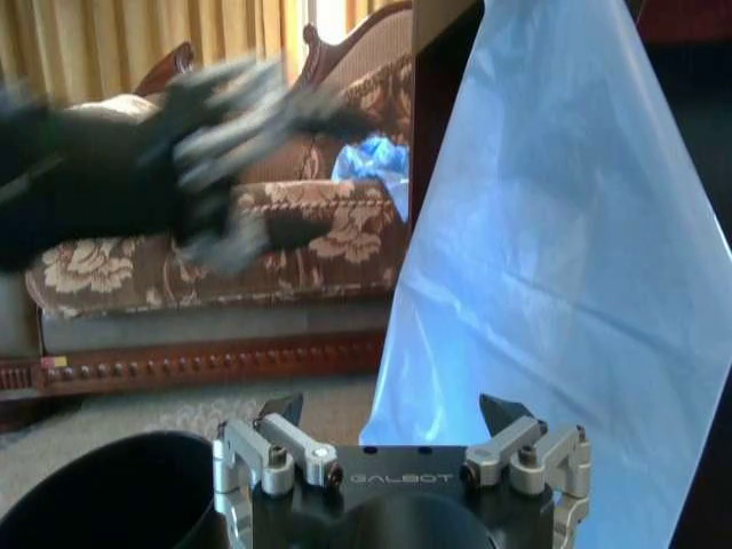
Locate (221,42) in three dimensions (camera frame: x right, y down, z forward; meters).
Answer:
(-0.929, -1.125, 2.322)

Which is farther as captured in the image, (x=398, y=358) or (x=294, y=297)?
(x=294, y=297)

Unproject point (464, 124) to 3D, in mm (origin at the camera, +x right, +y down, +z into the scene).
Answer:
(82, -101, 318)

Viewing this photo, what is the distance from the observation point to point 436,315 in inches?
13.46

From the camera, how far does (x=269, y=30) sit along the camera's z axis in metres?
2.259

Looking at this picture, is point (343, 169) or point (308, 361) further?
point (343, 169)

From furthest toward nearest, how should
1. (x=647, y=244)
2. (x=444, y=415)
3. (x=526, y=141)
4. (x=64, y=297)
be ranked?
(x=64, y=297), (x=444, y=415), (x=526, y=141), (x=647, y=244)

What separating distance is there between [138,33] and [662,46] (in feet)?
9.003

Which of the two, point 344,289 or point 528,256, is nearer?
point 528,256

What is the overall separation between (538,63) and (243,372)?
95.4 cm

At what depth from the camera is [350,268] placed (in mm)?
964

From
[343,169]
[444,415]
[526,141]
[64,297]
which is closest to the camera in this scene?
[526,141]

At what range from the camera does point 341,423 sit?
1.005 metres

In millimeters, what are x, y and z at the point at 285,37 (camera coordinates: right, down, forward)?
(-517, -1131, 2283)

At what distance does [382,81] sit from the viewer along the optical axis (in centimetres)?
159.8

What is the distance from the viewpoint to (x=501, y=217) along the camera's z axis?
0.989 ft

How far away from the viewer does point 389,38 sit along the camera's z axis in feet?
6.037

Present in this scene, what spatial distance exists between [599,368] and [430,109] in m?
0.468

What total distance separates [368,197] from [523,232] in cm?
72.6

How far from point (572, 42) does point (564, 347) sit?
0.157 m

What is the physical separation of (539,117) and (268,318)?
873 millimetres

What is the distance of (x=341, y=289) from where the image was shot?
0.970 m

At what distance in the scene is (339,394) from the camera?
1120 millimetres
